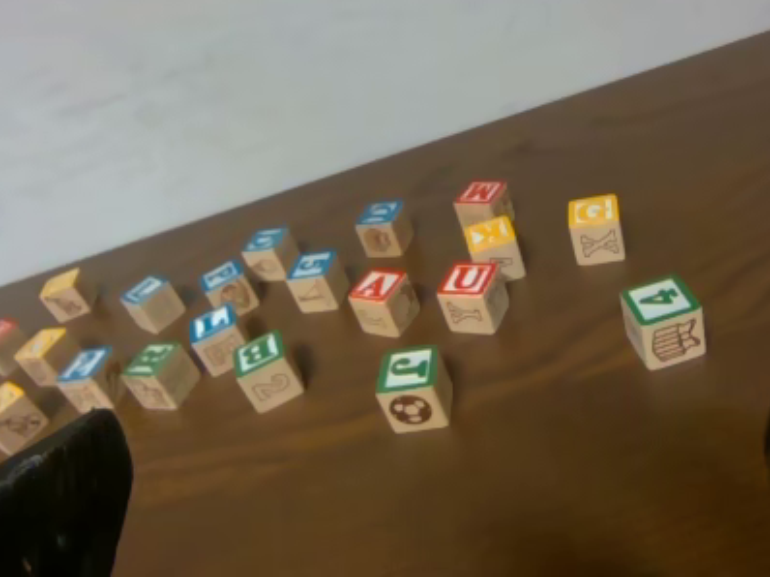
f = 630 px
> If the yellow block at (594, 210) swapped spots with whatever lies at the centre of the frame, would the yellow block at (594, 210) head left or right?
left
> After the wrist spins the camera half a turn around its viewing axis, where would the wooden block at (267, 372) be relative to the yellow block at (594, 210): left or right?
right
